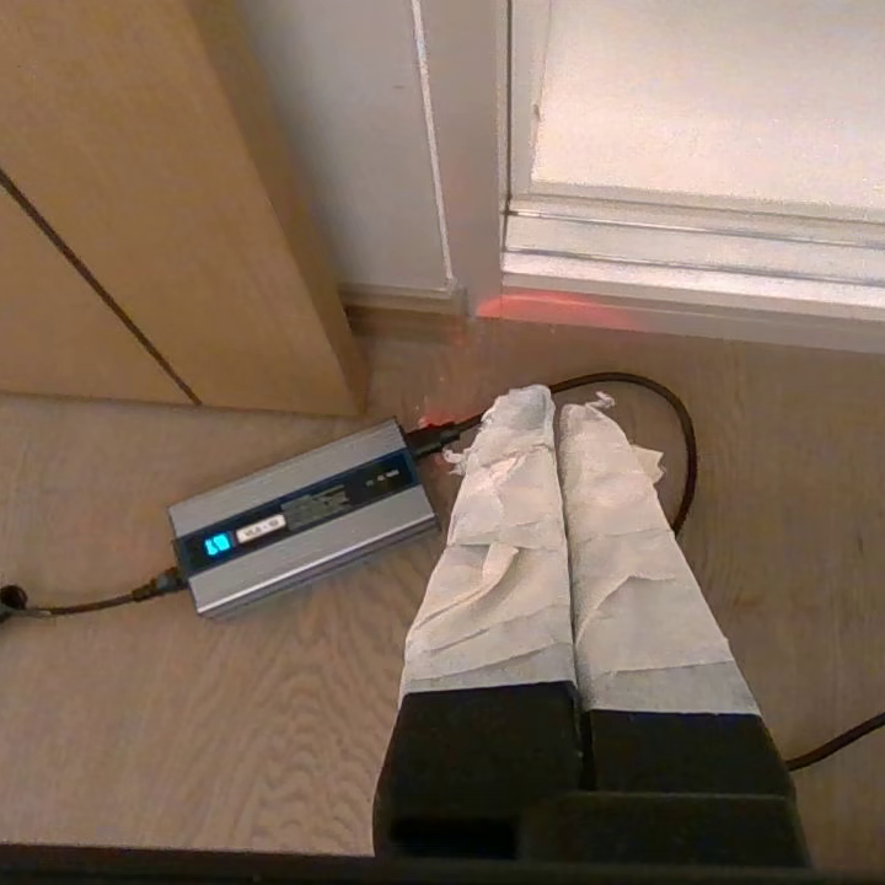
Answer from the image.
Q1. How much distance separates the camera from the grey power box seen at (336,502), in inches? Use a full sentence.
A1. From the viewpoint of this photo, the grey power box seen at (336,502) is 28.0 inches away.

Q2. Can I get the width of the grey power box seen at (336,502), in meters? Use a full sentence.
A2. For the grey power box seen at (336,502), the width is 0.106 meters.

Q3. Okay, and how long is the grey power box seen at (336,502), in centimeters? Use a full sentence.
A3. At its longest, the grey power box seen at (336,502) measures roughly 22.0 centimeters.

